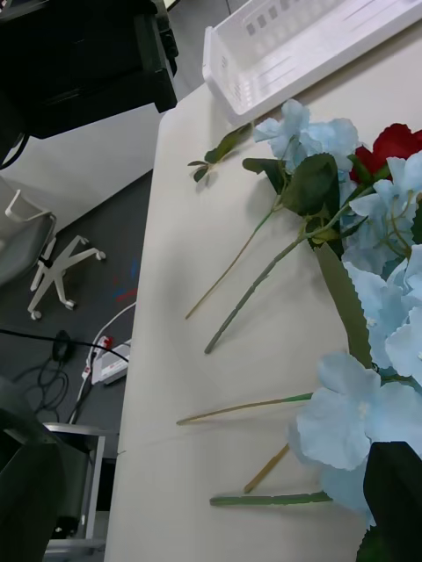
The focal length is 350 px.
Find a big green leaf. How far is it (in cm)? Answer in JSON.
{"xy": [342, 290], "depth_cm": 17.7}
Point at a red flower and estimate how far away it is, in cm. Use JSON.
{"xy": [403, 135], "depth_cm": 30.9}
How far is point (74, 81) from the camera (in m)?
0.256
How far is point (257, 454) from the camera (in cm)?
30.1
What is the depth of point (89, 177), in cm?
270.1
